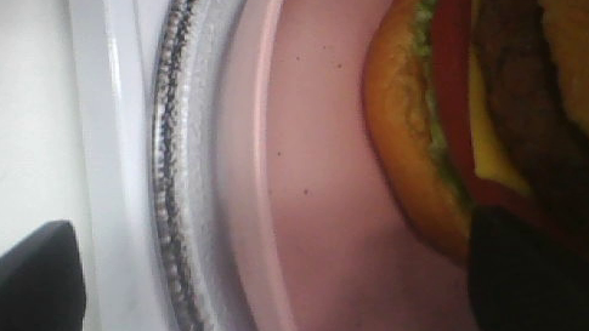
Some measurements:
side offset from the fingertips to the burger seen at <486, 95> - right 0.057 m
side offset from the fingertips to the pink plate seen at <328, 132> - right 0.019 m
fingertip advance needed to reach the pink plate seen at <328, 132> - 0.060 m
TCP approach offset of the burger seen at <486, 95> - 0.045 m
